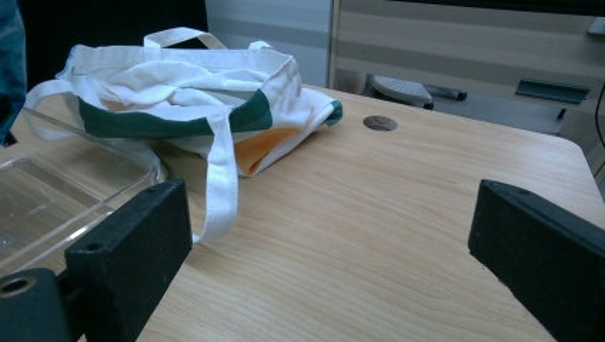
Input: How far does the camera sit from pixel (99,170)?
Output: 0.344 metres
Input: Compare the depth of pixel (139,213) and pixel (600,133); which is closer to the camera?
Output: pixel (139,213)
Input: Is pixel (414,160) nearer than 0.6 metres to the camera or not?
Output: yes
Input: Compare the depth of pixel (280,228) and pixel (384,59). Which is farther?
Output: pixel (384,59)
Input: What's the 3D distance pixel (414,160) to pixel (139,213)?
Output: 0.344 metres
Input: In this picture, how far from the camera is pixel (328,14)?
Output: 1.364 metres
